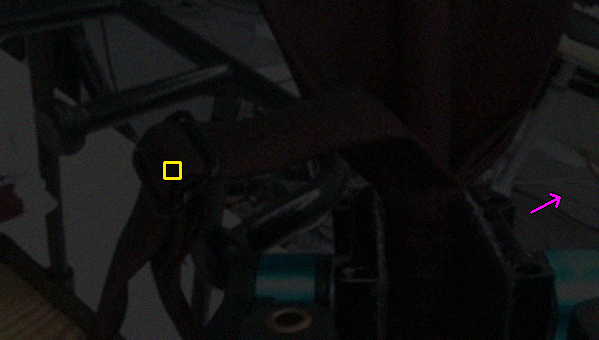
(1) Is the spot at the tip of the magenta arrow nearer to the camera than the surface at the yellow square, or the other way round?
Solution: The surface at the yellow square
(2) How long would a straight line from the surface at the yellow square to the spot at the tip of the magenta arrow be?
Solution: 208.3 centimetres
